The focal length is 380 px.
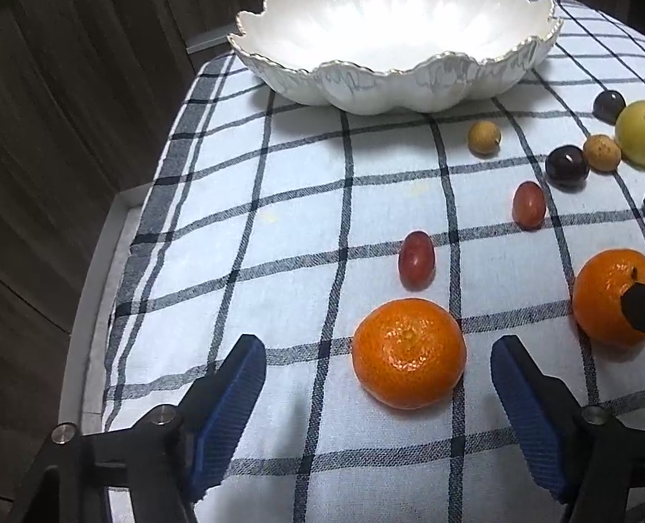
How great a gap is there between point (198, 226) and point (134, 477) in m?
0.195

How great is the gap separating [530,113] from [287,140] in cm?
18.7

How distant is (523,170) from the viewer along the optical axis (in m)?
0.210

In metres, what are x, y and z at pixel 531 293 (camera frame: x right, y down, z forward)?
(0.101, 0.017, 0.163)

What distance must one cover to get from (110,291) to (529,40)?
1.020 meters

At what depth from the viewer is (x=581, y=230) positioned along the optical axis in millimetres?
175

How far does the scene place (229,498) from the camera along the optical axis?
0.139m

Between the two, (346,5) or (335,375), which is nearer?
(335,375)

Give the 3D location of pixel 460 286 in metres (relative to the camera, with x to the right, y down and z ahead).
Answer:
(0.067, 0.013, 0.175)

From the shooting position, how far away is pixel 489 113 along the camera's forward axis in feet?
0.811

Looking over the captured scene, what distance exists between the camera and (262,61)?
0.217m

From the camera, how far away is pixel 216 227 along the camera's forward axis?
0.234 metres

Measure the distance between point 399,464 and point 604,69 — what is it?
1.280 feet

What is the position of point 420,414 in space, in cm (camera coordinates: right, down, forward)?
(3.9, 6.5, 14.5)

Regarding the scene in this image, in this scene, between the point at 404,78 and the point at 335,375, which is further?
the point at 404,78

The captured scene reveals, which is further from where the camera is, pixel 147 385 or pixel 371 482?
pixel 147 385

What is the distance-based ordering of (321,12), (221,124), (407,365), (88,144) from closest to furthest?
(407,365) → (221,124) → (321,12) → (88,144)

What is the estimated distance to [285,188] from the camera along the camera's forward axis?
0.240 m

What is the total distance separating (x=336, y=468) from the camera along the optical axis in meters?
0.140

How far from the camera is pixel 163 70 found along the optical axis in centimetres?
70.0

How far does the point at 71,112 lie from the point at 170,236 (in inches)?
32.18

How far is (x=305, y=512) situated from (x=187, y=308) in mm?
123

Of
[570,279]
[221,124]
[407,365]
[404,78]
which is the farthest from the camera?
[221,124]
